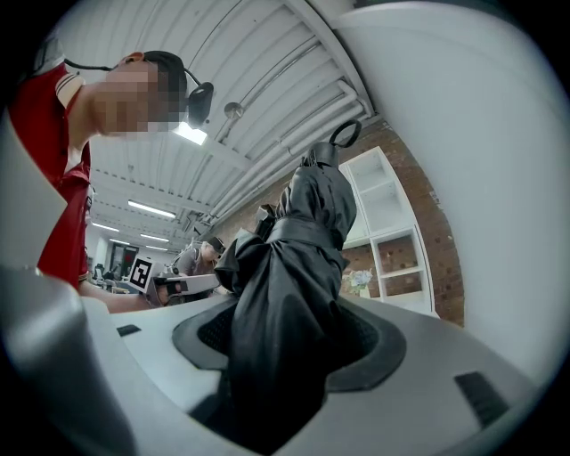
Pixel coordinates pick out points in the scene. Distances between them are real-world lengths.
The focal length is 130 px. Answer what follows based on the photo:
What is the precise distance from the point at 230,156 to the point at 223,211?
4.521 feet

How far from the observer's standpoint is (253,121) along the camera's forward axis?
1.575 m

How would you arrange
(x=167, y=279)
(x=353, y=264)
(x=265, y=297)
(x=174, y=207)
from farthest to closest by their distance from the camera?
(x=174, y=207) > (x=353, y=264) > (x=167, y=279) > (x=265, y=297)

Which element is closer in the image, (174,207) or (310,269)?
(310,269)

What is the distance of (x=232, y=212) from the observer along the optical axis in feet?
10.148

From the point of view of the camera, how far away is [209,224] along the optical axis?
356.1cm

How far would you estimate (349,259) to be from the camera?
45.62 inches

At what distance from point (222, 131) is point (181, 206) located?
229.4 cm

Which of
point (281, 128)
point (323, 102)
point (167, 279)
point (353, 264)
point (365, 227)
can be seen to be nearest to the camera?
point (167, 279)

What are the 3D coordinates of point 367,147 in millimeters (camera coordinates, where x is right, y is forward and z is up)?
(932, 1272, 896)

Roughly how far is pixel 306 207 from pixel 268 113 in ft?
6.696

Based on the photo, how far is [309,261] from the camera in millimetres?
90

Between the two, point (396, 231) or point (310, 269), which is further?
point (396, 231)

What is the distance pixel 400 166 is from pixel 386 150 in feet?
0.832

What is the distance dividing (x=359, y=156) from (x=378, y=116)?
0.985 metres

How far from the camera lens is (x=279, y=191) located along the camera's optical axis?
2146 mm

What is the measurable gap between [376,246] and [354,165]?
0.709m

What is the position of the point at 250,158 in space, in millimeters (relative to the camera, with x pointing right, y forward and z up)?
(-619, 2202, 1184)

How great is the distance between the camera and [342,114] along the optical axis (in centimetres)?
119.5

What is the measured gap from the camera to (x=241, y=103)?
52.06 inches

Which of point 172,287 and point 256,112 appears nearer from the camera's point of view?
point 172,287

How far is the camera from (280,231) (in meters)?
0.105

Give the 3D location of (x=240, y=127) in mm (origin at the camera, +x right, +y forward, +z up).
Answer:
(-646, 1641, 1416)
